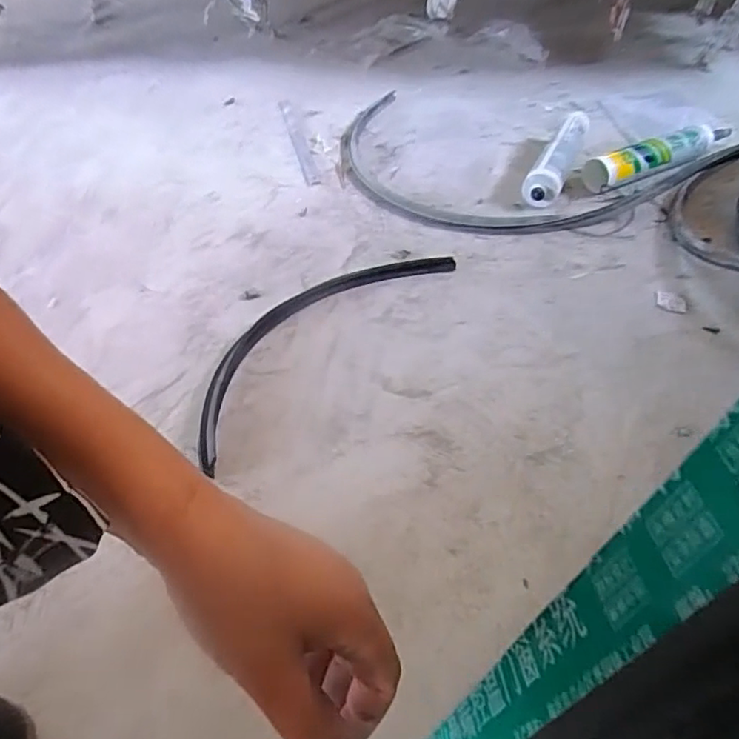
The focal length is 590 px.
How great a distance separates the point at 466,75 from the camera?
3.968 feet

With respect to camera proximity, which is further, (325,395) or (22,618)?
(325,395)

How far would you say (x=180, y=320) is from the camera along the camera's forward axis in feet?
2.189

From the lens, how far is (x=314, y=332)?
0.657m

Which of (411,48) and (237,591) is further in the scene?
(411,48)

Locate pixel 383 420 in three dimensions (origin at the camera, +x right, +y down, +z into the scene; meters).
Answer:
(0.013, 0.048, 0.564)

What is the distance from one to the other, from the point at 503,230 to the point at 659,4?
50.73 inches

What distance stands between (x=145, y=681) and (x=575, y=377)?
0.464m

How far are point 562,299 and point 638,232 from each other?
18.8cm

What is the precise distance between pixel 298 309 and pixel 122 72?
953 mm

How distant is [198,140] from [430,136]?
0.392m

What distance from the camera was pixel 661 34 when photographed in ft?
4.395

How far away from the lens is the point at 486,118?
1.056 m

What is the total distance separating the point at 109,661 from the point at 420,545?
238 millimetres

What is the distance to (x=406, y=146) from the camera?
0.977 metres

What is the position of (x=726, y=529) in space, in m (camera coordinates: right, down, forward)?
(0.072, 0.032, 0.119)

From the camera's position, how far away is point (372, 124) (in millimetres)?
1037

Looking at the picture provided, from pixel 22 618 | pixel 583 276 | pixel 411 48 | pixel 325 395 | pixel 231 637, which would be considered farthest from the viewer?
pixel 411 48

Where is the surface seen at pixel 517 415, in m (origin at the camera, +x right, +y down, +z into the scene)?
(0.142, 0.044, 0.568)

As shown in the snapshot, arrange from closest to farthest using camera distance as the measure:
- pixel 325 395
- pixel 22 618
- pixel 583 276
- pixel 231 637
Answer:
pixel 231 637, pixel 22 618, pixel 325 395, pixel 583 276

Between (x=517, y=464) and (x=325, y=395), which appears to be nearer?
(x=517, y=464)

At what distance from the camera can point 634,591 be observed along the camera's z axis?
0.144 meters

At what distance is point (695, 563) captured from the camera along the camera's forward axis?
12.5 cm
